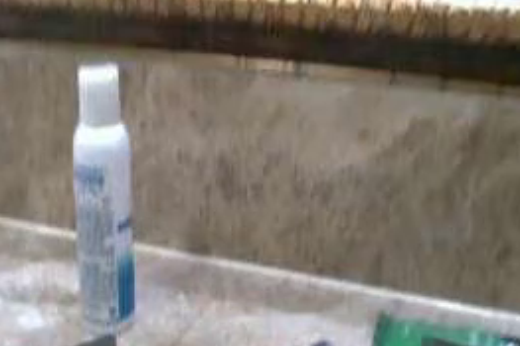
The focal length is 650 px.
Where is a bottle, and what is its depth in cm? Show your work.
Position in the image: (101, 143)
Opposite edges: (76, 199), (130, 197)
Size in the image = √((130 - 76)² + (199 - 197)²) = 54 px
True size ≈ 3.6 cm
Distance from the camera = focal length · true size / size in the image = 650 · 3.6 / 54 = 43.3 cm
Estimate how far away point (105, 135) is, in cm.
42.9
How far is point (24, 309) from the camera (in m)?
0.483
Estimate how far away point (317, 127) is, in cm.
50.3
